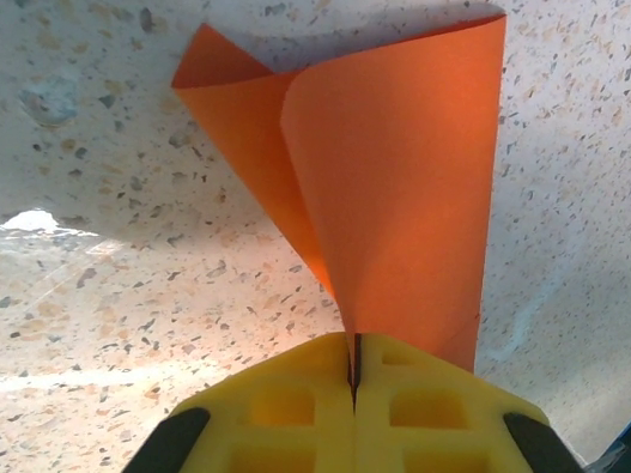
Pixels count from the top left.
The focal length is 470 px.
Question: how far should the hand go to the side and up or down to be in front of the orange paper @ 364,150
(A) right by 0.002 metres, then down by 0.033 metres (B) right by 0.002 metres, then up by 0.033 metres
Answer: B

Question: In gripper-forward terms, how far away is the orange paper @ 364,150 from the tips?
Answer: 0.027 metres

